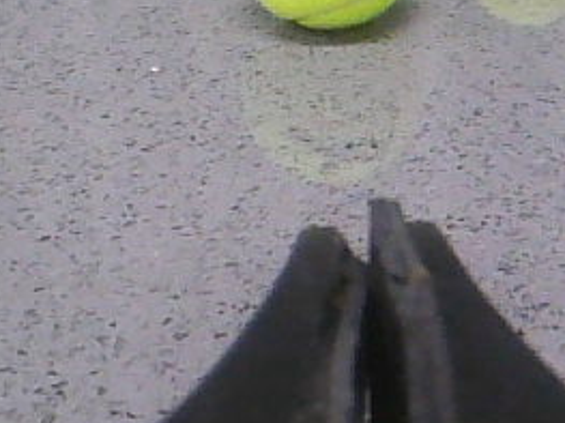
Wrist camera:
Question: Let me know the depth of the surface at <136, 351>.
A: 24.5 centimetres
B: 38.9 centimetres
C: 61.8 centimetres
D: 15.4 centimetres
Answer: A

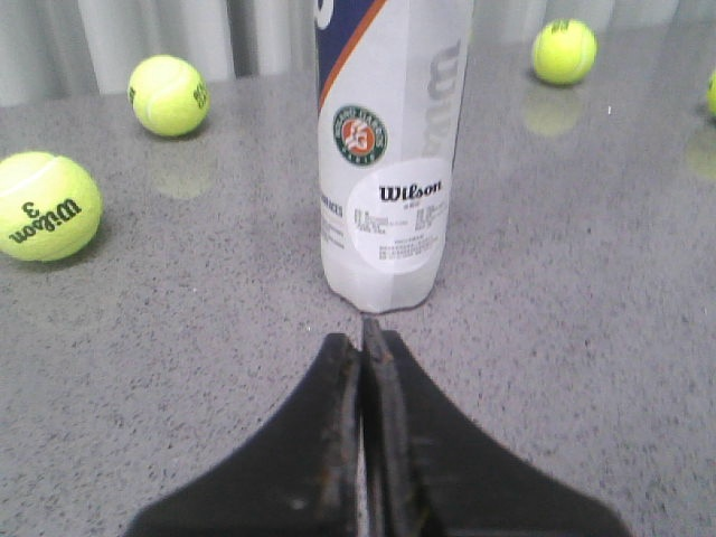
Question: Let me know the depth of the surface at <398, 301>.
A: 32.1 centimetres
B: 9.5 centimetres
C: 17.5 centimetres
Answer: A

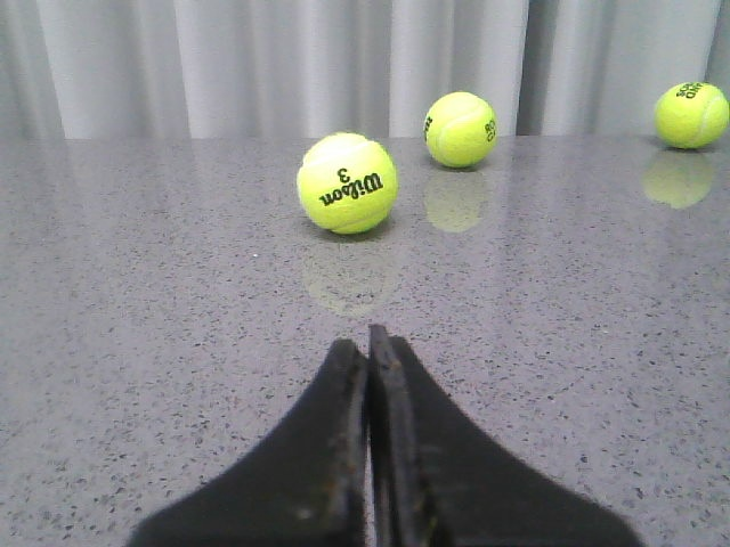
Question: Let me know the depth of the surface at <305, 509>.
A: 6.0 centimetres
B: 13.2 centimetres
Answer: A

